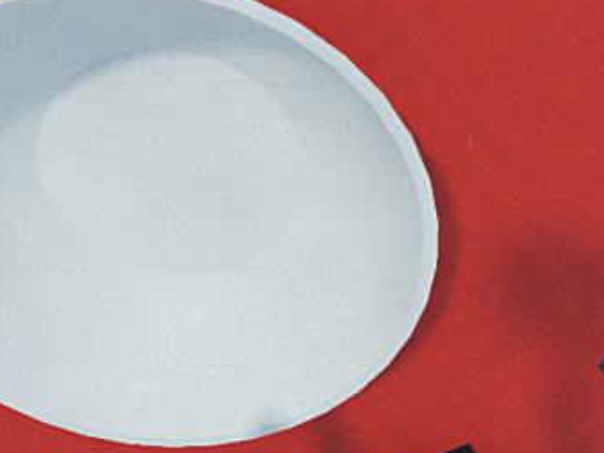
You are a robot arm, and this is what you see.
Which object, the point at (278,24) or the point at (559,109), has more distance to the camera? -> point at (559,109)
Compute the depth of the point at (498,105) in camera coordinates. (Unit: m) -> 0.200
Distance, the bowl seen at (141,208) to the point at (570,145)? (Unit: m) -> 0.112
Can you tell how far the point at (570,145) is from the camera? (Unit: m) -> 0.206
The point at (74,221) or the point at (590,26), farther from camera? -> point at (74,221)
What's the as-the-crow-flies distance from the point at (590,26) to the point at (74,408)? (Unit: m) -> 0.159
what is distance of the bowl seen at (141,208) to the camera
(Unit: m) -> 0.215
